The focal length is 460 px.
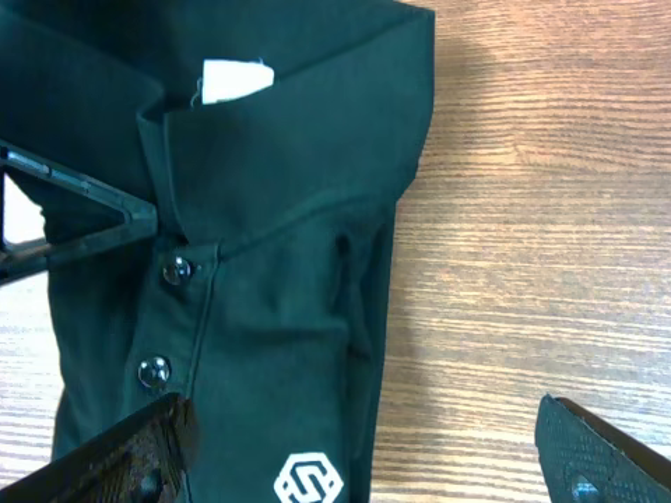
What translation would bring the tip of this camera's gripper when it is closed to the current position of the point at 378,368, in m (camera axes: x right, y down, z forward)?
(0.014, 0.020, 0.117)

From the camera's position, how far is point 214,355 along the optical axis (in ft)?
0.620

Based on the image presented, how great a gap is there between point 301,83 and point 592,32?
0.449 feet

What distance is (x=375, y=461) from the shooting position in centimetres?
21.4

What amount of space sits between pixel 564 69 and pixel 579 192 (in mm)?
59

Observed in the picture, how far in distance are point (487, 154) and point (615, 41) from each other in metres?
0.077

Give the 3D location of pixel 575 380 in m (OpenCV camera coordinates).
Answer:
(0.107, 0.057, 0.194)

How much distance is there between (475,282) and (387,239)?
4.6cm

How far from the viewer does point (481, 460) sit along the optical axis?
0.202 m

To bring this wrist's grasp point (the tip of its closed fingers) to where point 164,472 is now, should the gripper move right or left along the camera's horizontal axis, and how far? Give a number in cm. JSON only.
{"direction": "left", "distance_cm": 3.7}

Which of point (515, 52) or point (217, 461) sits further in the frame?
point (515, 52)

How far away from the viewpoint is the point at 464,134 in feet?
0.699

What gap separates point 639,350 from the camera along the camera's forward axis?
18.8 centimetres

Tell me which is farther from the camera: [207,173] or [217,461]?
[207,173]

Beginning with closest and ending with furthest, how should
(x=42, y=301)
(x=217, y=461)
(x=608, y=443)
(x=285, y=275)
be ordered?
(x=608, y=443)
(x=217, y=461)
(x=285, y=275)
(x=42, y=301)

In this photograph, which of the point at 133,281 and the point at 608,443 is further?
the point at 133,281

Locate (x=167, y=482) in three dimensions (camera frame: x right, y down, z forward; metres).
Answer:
(-0.031, 0.043, 0.086)

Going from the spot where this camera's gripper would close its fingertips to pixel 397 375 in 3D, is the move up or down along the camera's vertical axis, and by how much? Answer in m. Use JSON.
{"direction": "down", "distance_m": 0.024}

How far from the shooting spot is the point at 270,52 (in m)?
0.225

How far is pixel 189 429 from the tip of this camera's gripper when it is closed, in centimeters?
3.7

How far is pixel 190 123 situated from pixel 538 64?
0.163 m

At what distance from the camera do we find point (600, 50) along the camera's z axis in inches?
7.85

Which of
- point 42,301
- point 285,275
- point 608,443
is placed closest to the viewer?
point 608,443

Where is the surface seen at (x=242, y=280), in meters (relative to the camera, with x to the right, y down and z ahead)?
(-0.040, 0.012, 0.201)

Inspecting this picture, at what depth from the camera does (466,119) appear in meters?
0.213

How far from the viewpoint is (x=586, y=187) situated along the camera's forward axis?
197mm
